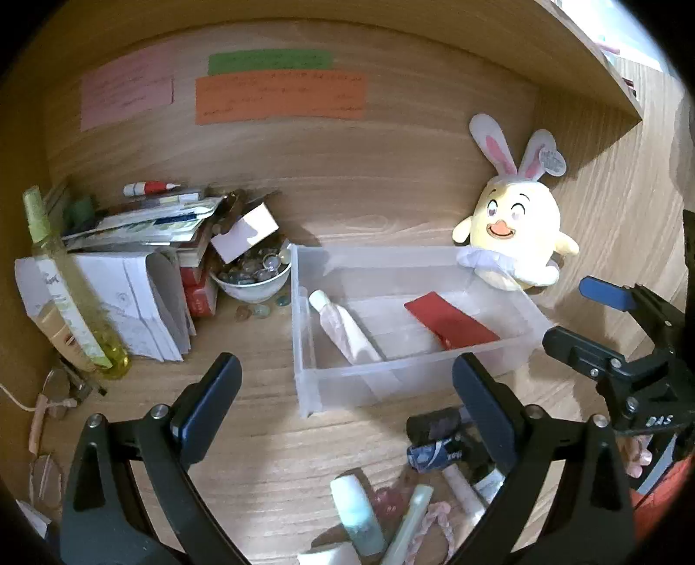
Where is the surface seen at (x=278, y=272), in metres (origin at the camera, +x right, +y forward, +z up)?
(-0.079, 0.300, 0.010)

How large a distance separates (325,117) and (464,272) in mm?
280

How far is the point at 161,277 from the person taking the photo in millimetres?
198

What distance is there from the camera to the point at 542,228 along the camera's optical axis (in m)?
0.294

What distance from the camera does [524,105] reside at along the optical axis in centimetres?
31.0

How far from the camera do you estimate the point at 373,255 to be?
30.8 centimetres

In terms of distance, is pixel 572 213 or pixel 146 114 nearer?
pixel 146 114

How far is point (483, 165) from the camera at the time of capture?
373mm

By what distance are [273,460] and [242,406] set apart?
6.0cm

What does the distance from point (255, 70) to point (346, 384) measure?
13.18 inches

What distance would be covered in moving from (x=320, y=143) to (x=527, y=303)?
1.030 ft

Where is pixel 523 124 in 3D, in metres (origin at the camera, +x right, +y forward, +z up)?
(0.310, 0.333, 0.276)

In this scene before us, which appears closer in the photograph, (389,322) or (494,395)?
(494,395)

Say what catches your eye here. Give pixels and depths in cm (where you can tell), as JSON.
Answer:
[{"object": "clear bin", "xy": [304, 348]}, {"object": "orange note", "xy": [280, 98], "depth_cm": 25.2}, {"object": "pale tube", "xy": [356, 513]}]

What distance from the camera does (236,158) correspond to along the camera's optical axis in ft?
0.925

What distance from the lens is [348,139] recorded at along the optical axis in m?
0.307

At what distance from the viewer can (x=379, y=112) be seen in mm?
292
